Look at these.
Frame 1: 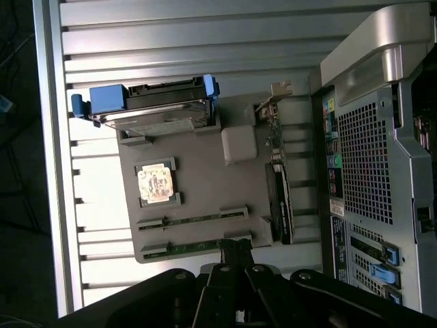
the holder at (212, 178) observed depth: 36.5 centimetres.
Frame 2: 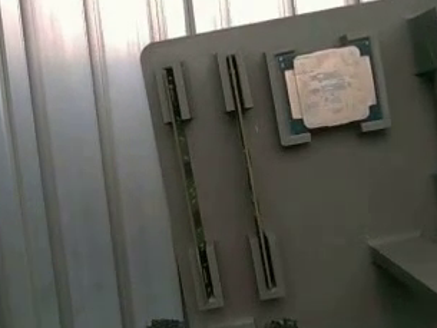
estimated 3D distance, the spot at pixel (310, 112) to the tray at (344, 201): 5.9 centimetres.
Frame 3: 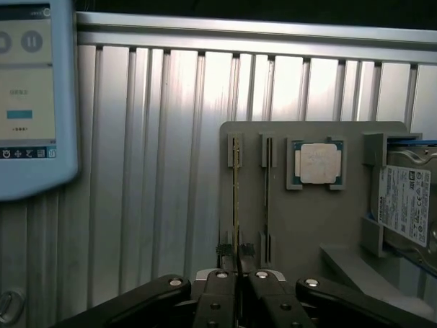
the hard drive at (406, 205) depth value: 25.1 centimetres.
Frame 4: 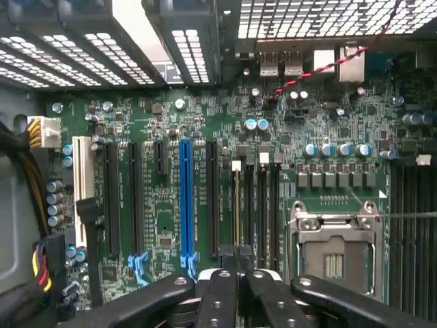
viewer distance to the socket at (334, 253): 21.1 centimetres.
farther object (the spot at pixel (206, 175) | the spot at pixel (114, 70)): The spot at pixel (206, 175).
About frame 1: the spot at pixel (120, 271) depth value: 37.3 centimetres.
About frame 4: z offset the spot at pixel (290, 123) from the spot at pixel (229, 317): 13.8 centimetres.
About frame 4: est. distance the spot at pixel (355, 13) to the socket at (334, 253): 16.6 centimetres.
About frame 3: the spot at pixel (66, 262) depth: 34.6 centimetres.
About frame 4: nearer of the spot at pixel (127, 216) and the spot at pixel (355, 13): The spot at pixel (355, 13).
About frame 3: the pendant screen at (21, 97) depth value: 30.3 centimetres.
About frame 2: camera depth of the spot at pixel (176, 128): 32.6 centimetres.
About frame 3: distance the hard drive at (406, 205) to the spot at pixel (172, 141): 24.5 centimetres.
